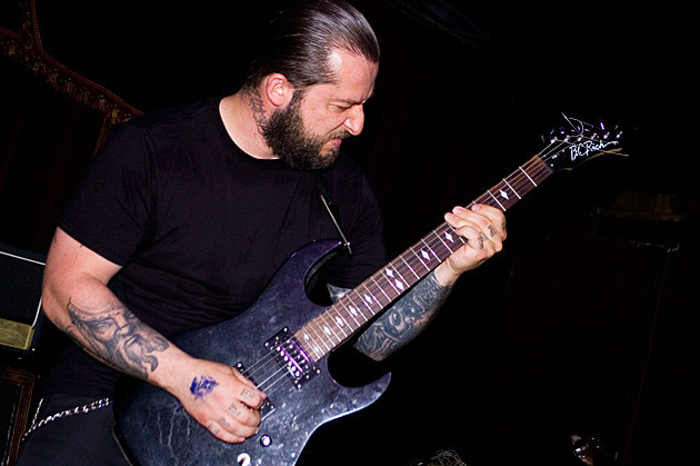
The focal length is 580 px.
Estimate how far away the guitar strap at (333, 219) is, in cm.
222.9
